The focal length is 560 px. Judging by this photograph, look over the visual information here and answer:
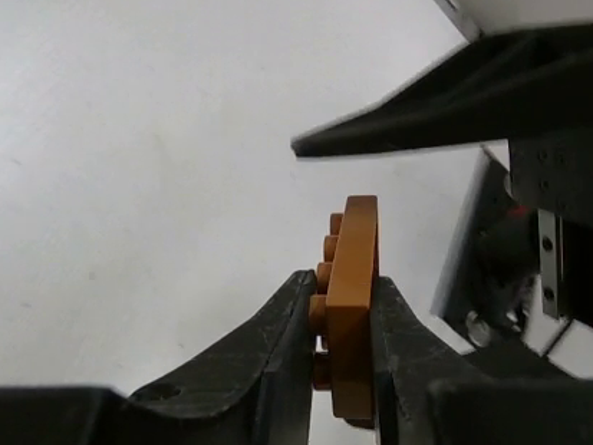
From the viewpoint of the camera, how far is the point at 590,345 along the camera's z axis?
58.4cm

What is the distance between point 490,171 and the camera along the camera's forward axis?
55.4 centimetres

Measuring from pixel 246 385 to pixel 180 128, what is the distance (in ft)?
1.039

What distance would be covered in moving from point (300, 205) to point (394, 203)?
0.321 feet

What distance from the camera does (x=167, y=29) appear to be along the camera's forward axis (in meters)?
0.389

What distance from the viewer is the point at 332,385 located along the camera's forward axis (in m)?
0.125

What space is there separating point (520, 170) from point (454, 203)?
33.7 cm

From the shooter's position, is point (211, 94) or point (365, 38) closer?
point (211, 94)

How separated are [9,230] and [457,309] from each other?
344 millimetres

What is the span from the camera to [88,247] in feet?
1.068

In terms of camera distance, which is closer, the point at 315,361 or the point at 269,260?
the point at 315,361

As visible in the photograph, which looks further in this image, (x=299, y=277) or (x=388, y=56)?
(x=388, y=56)

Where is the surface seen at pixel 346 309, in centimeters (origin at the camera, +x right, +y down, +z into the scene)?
(1.1, 1.8, 11.8)

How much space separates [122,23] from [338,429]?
0.996 ft

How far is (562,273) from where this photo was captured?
19.0 centimetres

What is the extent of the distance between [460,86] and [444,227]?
35.7 cm

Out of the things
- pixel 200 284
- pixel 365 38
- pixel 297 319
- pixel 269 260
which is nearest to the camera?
pixel 297 319

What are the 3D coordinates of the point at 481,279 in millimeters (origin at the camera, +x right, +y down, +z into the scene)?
(172, 53, 506)

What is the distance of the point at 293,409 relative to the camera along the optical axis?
0.304ft

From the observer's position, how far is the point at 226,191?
0.384 metres

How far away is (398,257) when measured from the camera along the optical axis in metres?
0.460

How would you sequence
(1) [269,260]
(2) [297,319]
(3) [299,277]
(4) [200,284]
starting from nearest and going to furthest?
(2) [297,319], (3) [299,277], (4) [200,284], (1) [269,260]

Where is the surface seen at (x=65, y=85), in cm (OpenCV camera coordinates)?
(-13.2, -7.9, 34.1)
